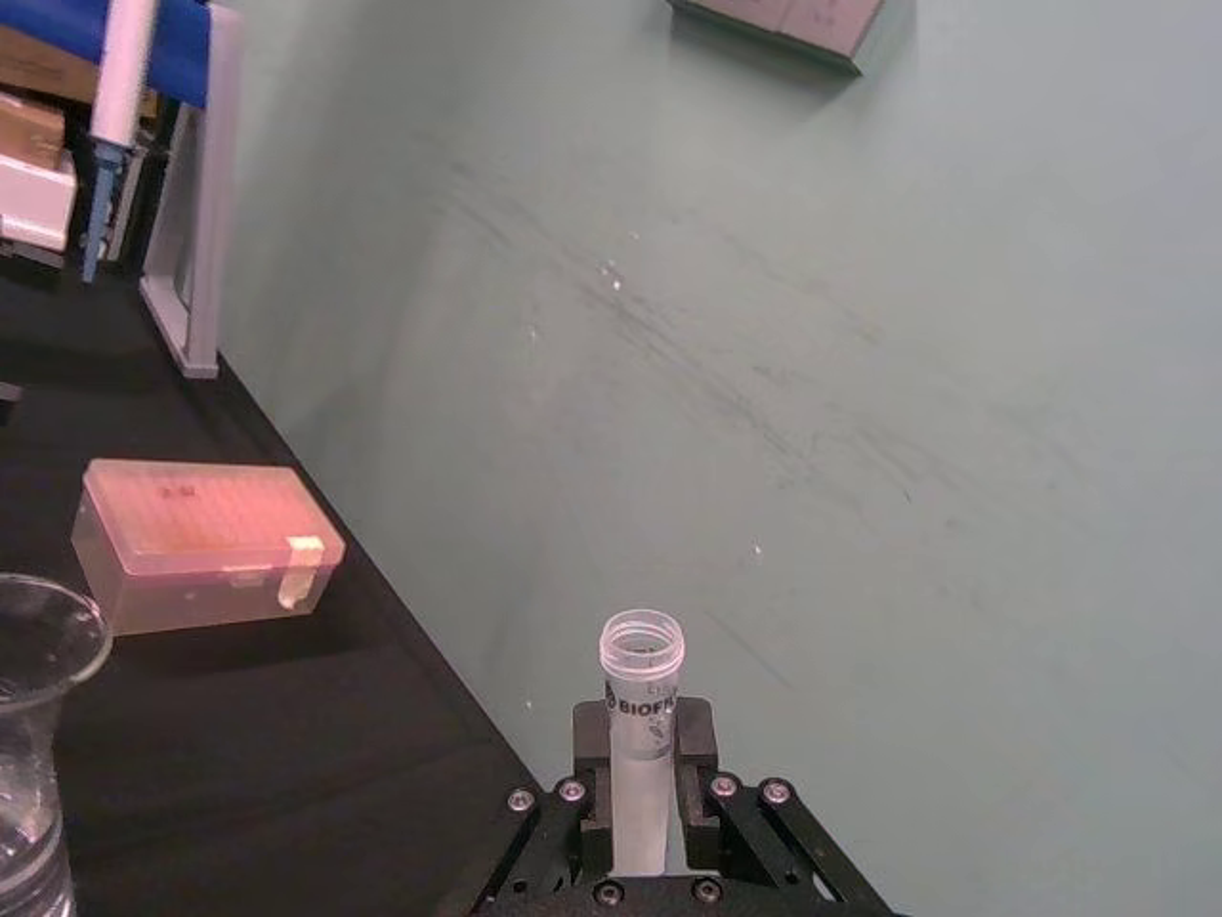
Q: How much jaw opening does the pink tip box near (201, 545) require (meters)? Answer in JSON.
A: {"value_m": 0.092}
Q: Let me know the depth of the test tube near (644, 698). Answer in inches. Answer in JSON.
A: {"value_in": 5.7}
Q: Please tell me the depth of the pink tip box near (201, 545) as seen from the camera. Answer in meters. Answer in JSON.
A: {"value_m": 0.384}
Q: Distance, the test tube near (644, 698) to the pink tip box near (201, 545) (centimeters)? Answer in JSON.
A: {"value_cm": 32.2}
